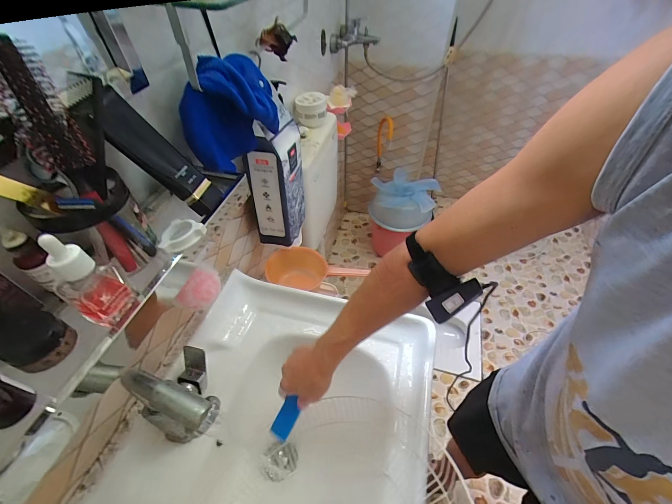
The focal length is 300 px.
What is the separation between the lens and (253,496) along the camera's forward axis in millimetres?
525

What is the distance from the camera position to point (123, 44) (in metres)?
0.348

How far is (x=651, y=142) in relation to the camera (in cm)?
17.1

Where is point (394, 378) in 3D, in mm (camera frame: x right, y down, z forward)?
(112, 244, 576)

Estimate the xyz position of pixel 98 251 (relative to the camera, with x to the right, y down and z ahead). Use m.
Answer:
(-0.252, 0.000, 0.317)

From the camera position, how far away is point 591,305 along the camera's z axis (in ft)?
0.805

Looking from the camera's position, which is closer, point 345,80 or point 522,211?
point 522,211

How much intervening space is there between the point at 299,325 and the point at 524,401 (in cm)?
42.1

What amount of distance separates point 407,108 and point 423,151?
25.1cm

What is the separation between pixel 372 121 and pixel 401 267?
1.389 m

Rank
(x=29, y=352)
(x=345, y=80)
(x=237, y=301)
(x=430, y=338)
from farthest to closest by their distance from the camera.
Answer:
1. (x=345, y=80)
2. (x=237, y=301)
3. (x=430, y=338)
4. (x=29, y=352)

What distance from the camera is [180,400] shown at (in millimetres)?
314

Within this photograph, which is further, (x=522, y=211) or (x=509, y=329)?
(x=509, y=329)

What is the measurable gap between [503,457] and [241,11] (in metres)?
0.993

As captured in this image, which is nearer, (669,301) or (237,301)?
(669,301)

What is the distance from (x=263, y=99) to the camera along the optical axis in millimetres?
498

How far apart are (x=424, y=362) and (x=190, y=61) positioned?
0.602 meters

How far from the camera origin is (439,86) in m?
1.430

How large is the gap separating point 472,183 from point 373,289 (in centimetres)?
176.7

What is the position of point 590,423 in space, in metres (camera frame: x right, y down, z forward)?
(0.220, 0.149, 0.259)

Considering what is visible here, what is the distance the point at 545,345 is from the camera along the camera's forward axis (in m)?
0.432

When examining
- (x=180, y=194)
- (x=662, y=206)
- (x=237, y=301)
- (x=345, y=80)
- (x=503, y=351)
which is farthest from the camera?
(x=345, y=80)

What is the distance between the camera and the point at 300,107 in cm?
88.1
